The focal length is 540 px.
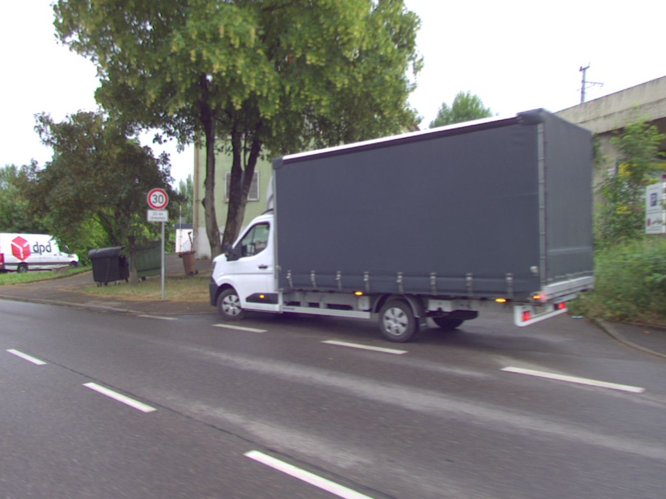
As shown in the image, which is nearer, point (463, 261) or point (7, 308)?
point (463, 261)

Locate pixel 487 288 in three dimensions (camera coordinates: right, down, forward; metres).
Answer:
(2.16, 0.54, 7.77)

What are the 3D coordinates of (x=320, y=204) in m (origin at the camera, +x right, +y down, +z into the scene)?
(-0.24, -0.77, 9.45)

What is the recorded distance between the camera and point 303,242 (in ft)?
32.0

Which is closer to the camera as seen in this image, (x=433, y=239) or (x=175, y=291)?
(x=433, y=239)

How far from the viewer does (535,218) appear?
23.9 ft

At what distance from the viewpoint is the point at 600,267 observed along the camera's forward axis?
1073 cm

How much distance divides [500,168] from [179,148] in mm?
14877

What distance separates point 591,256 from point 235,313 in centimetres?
674

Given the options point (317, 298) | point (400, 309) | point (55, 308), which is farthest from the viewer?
point (55, 308)

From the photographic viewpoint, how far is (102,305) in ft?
47.2

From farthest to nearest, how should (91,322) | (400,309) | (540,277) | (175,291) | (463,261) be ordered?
(175,291)
(91,322)
(400,309)
(463,261)
(540,277)

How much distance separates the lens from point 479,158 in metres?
7.75

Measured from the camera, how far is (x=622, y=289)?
10482 mm

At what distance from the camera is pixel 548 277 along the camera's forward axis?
7.29 m

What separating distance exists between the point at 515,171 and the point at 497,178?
0.25 metres

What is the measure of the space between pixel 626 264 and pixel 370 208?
18.5 feet

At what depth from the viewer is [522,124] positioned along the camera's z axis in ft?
24.1

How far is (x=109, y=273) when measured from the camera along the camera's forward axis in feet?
63.0

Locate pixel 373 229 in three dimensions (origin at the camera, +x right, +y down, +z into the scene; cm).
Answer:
(64, -31, 886)

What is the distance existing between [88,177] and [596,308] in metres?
16.1

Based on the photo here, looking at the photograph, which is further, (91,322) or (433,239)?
(91,322)

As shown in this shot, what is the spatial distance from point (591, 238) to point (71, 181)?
14.5 metres
